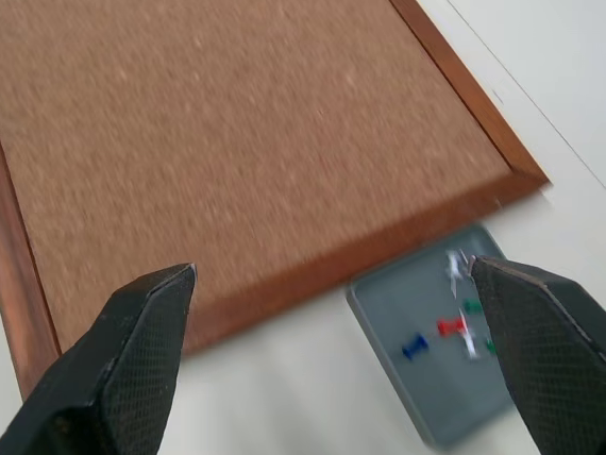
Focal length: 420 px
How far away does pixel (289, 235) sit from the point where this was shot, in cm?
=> about 21.0cm
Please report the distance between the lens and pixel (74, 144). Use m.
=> about 0.211m
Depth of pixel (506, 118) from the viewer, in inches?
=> about 10.9in
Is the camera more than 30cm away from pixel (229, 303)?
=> nope
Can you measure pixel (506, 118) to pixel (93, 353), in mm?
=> about 286mm
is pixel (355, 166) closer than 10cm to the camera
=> nope
